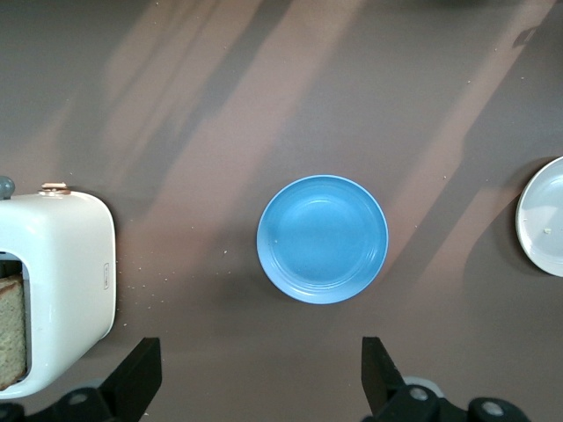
width of the blue plate = 20.0 cm
d(the blue plate at [322, 238], the white toaster at [53, 290]) = 35.7 cm
the blue plate camera range = 53.5 cm
